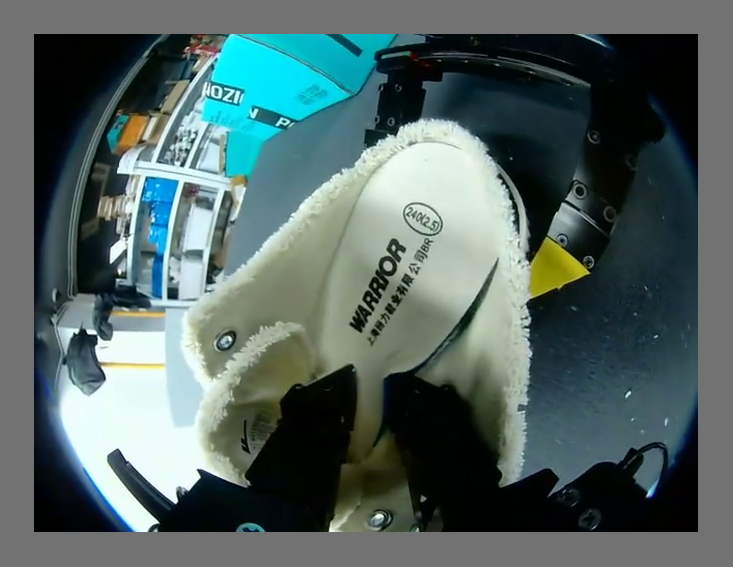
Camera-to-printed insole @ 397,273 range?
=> roughly 87 millimeters
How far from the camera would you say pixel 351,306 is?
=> roughly 102 millimeters
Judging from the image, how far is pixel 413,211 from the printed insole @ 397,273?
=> roughly 25 millimeters
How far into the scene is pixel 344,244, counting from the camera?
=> roughly 98 millimeters
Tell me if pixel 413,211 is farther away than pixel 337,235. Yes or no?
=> no
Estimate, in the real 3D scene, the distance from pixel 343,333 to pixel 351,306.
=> roughly 15 millimeters
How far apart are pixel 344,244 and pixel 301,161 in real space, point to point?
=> roughly 166 millimeters
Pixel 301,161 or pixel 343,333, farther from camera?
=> pixel 301,161
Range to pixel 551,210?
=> roughly 70 millimeters
